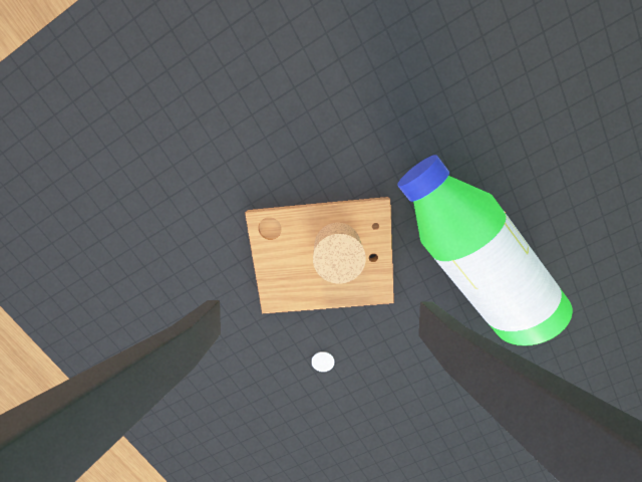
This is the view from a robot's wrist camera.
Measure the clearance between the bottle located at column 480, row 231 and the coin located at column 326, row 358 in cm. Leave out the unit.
12.1
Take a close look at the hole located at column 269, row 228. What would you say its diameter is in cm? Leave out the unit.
1.8
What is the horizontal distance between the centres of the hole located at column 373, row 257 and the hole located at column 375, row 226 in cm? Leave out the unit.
2.5
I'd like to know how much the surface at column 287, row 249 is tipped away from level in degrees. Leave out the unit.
0
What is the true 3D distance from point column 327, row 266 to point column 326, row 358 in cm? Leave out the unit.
11.0
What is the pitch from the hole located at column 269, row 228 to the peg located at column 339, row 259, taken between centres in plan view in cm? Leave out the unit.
5.2
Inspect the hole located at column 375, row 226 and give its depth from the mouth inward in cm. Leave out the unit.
0.3
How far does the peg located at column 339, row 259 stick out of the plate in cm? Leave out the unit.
3.2
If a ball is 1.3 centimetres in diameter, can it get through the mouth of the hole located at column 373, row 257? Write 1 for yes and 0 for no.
0
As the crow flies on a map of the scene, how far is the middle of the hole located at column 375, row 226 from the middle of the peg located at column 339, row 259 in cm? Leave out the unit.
3.2
